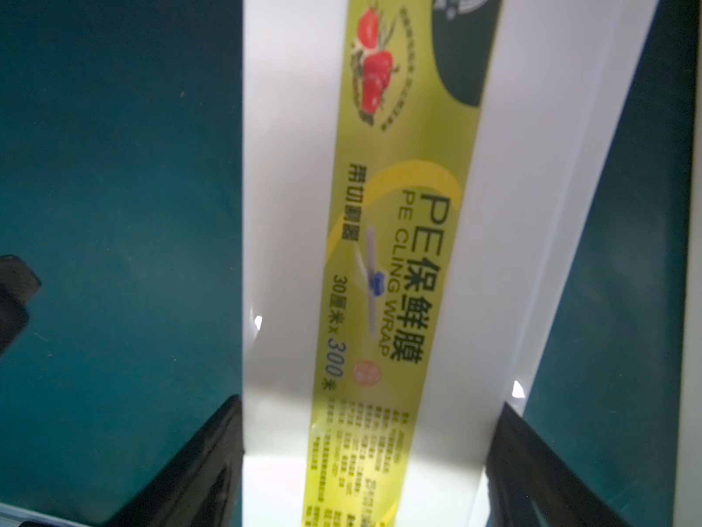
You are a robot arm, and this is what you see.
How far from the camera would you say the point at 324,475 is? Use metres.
0.090 metres
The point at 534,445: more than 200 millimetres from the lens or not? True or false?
false
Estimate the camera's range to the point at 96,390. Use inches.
8.5 inches
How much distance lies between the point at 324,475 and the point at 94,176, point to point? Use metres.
0.188 metres
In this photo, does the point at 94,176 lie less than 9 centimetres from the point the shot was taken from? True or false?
false
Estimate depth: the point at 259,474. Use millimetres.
93 millimetres
